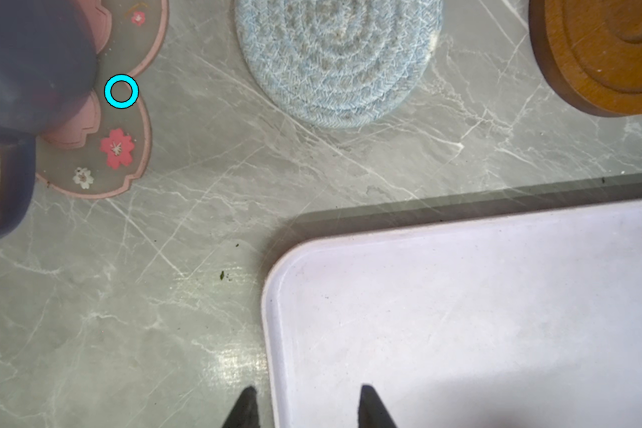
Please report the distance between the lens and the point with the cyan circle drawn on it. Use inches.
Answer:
6.7 inches
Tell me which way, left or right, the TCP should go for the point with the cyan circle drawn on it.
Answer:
Left
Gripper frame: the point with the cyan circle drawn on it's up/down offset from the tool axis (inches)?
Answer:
Up by 2.5 inches
